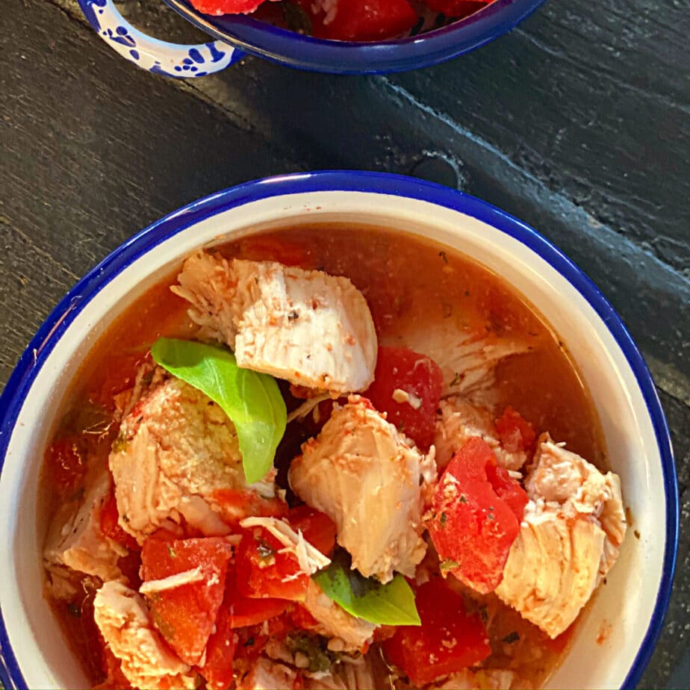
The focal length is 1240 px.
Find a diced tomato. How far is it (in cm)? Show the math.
Position in the image: (474, 517)
Edge pixels: (473, 437), (476, 591)
Span in pixels = √((476 − 473)² + (591 − 437)²) = 154 px
Actual span ≈ 2.9 cm
Depth = focal length × actual span / span in pixels = 1240 × 2.9 / 154 = 23.4 cm
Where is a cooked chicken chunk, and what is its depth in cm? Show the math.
Position in the image: (284, 320)
Edge pixels: (180, 275), (375, 361)
Span in pixels = √((375 − 180)² + (361 − 275)²) = 213 px
Actual span ≈ 4.0 cm
Depth = focal length × actual span / span in pixels = 1240 × 4.0 / 213 = 23.3 cm
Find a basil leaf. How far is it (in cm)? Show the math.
Position in the image: (231, 396)
Edge pixels: (165, 337), (277, 445)
Span in pixels = √((277 − 165)² + (445 − 337)²) = 156 px
Actual span ≈ 2.9 cm
Depth = focal length × actual span / span in pixels = 1240 × 2.9 / 156 = 23.1 cm
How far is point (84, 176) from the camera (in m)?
0.256
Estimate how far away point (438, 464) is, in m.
0.243
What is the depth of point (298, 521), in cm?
23.9
